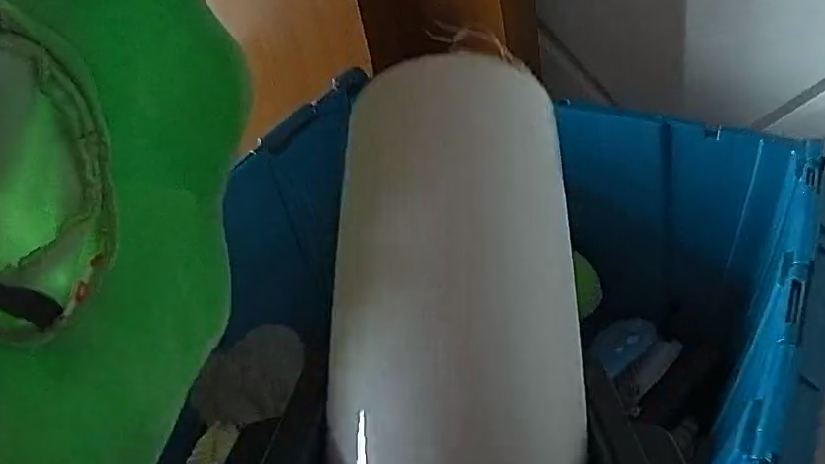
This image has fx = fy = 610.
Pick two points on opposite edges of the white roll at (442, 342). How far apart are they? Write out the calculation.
Physical size ≈ 4.4 cm
Opposite edges: (330, 348), (580, 335)
Size in the image = sqrt((580 - 330)^2 + (348 - 335)^2) = 250 px
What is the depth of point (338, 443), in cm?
9.1
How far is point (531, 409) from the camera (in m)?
0.090
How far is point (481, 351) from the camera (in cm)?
9.2
